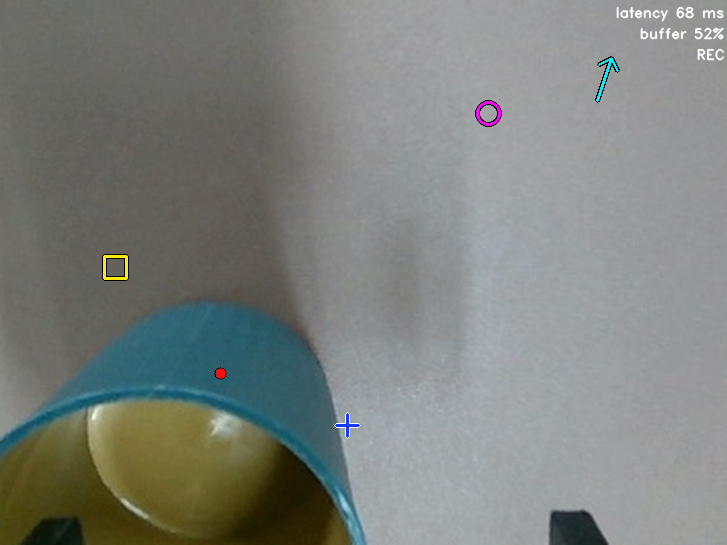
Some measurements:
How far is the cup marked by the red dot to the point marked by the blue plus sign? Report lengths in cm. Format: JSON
{"result_cm": 9}
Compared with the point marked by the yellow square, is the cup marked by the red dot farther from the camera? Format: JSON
{"result": false}
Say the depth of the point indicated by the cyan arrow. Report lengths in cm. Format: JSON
{"result_cm": 24}
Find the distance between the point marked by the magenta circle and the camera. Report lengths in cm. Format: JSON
{"result_cm": 24}
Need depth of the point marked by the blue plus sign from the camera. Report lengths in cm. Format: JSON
{"result_cm": 24}
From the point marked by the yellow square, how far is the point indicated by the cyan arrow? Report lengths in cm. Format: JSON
{"result_cm": 16}
